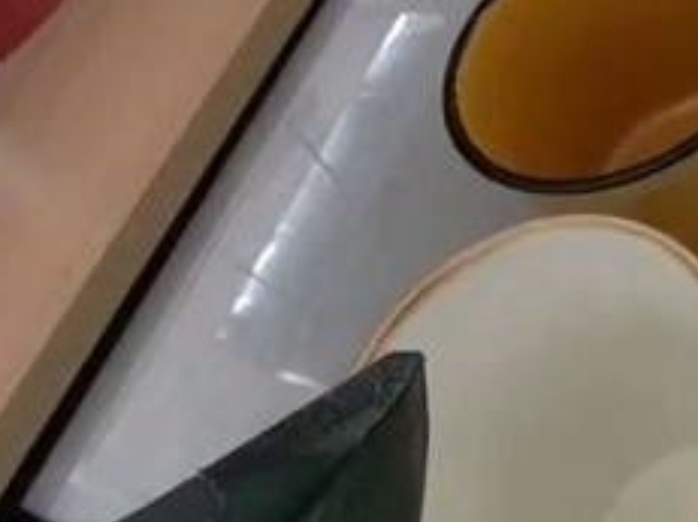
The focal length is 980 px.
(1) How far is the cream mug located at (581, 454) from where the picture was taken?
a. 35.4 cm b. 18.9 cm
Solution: b. 18.9 cm
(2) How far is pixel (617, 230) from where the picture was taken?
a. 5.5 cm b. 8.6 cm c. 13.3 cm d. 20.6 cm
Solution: d. 20.6 cm
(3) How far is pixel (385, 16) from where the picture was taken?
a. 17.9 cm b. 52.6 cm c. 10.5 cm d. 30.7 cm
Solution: b. 52.6 cm
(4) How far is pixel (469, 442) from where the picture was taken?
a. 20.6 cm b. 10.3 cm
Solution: a. 20.6 cm
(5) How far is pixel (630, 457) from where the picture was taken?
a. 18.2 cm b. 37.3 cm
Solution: a. 18.2 cm
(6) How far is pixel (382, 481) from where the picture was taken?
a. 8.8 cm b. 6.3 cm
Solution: a. 8.8 cm
